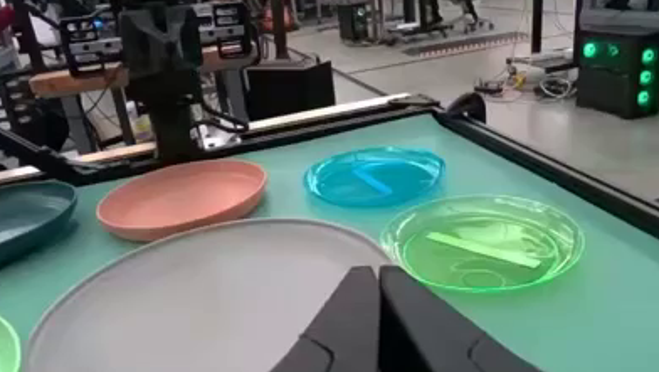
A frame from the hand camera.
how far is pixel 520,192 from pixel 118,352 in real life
380 mm
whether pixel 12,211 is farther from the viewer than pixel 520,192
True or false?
True
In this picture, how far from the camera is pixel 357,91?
3970 mm
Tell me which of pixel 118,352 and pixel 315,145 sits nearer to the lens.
Pixel 118,352
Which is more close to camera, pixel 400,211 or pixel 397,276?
Pixel 397,276
